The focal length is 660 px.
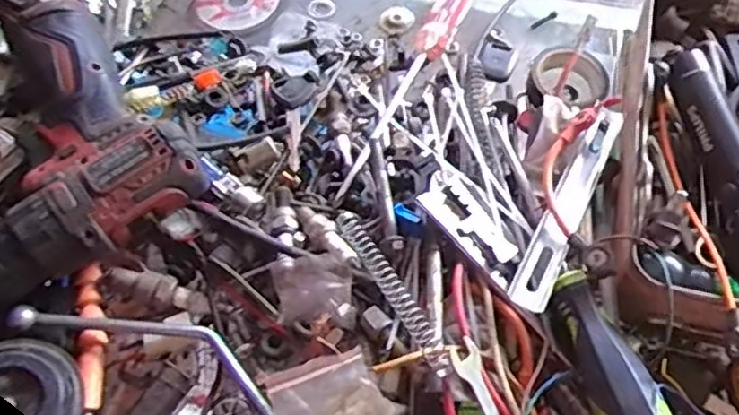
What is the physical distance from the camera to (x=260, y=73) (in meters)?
0.50

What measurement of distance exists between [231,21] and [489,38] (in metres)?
0.21

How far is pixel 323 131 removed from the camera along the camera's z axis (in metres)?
0.47

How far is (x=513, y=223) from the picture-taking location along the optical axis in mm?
400

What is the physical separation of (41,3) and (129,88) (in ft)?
0.28

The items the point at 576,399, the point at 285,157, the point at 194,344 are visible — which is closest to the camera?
the point at 576,399

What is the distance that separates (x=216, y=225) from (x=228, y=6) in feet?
0.68

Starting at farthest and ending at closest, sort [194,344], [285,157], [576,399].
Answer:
[285,157] > [194,344] > [576,399]

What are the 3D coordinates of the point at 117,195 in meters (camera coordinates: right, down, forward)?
(-0.142, -0.007, 0.391)

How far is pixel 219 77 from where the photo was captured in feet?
1.63

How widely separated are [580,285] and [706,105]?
13.7 cm

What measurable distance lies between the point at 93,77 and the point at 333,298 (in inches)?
8.06

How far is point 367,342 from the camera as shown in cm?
38.9

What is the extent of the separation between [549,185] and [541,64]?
116 millimetres

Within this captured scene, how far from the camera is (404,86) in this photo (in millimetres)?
468

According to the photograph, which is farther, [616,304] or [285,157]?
[285,157]

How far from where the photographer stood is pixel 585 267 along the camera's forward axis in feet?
1.17

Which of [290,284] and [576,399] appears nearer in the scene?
[576,399]

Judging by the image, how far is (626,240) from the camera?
0.36 meters

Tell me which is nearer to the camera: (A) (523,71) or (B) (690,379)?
(B) (690,379)

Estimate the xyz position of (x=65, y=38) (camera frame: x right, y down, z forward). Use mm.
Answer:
(-189, -106, 431)

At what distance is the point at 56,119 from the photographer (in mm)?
426

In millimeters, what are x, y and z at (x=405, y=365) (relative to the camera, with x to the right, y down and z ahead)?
(20, 85, 365)
